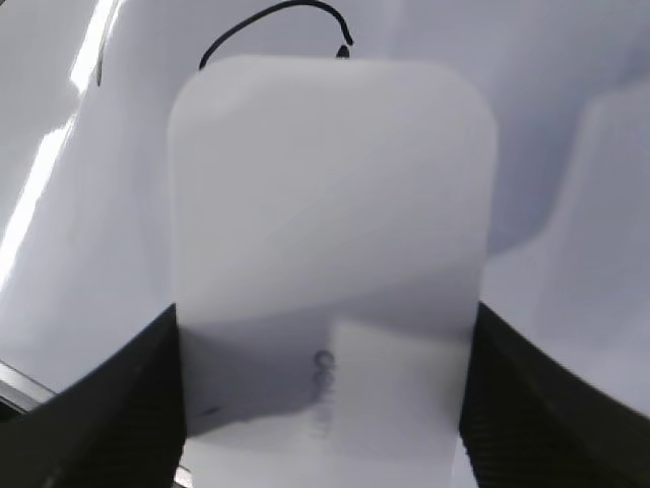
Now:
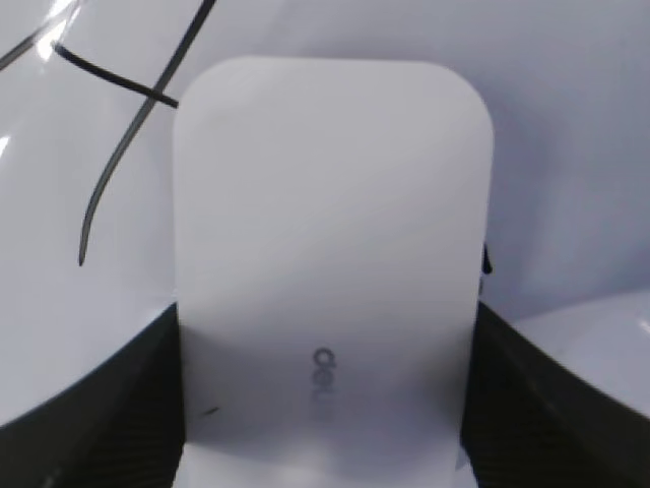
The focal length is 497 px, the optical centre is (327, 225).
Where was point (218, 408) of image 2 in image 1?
moved
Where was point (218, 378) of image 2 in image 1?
moved
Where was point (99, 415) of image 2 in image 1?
on the gripper
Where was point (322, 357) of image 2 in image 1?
moved
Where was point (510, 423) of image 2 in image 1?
on the gripper
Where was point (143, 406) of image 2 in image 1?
on the gripper
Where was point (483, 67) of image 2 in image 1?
out of view
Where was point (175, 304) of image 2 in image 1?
on the gripper
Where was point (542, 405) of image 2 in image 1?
on the gripper
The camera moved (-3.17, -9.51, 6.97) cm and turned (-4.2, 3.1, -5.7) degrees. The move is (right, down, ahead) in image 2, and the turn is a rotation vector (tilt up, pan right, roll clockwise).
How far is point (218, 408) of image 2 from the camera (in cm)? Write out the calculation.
Same point in image 1: it moved, so can't triangulate
Depth: about 11.0 cm
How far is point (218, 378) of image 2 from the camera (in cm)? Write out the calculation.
Same point in image 1: it moved, so can't triangulate
Depth: about 10.8 cm
